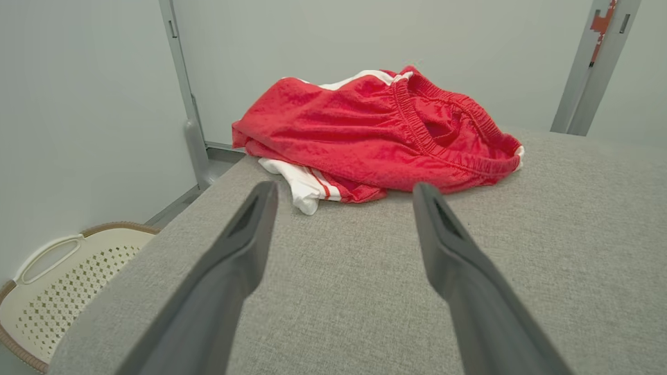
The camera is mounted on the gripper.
point column 167, row 59 vs point column 516, row 212 farther:
point column 167, row 59
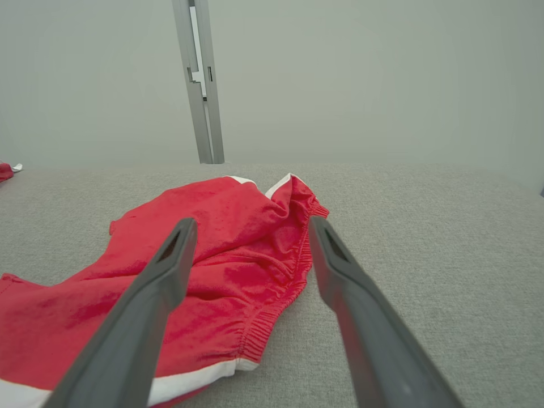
point column 35, row 112 vs point column 249, row 240 farther:
point column 35, row 112
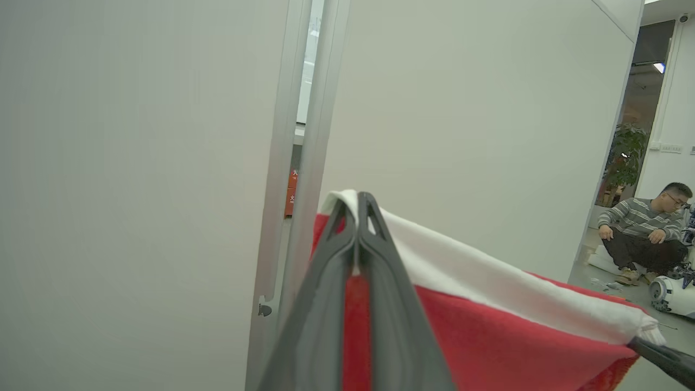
point column 586, row 156 vs point column 476, row 94 farther:
point column 586, row 156
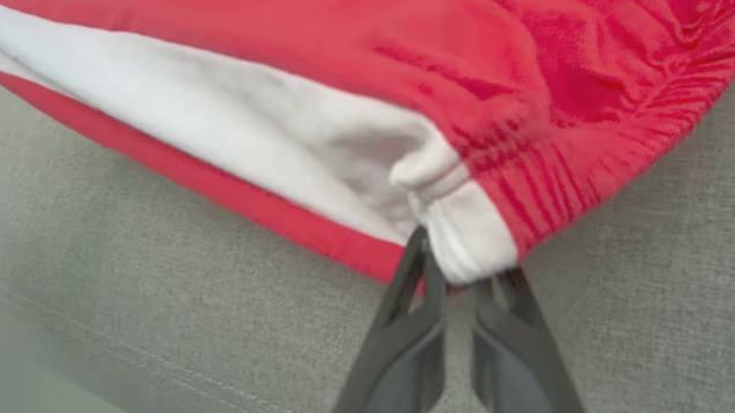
point column 120, row 205 vs point column 709, row 313 farther:
point column 120, row 205
